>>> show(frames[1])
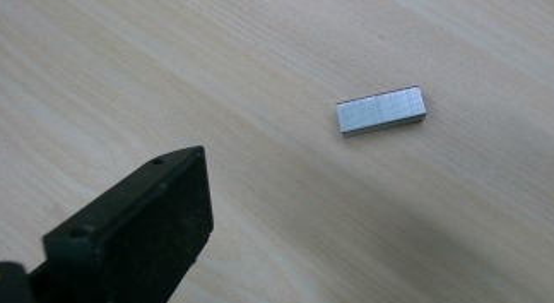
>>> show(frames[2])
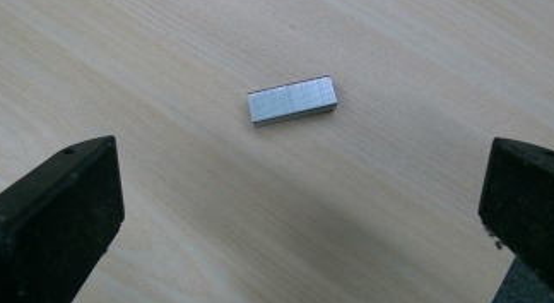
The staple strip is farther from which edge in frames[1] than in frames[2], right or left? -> left
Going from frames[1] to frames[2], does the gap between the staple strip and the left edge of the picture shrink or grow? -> shrink
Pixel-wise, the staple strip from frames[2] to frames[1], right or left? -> right
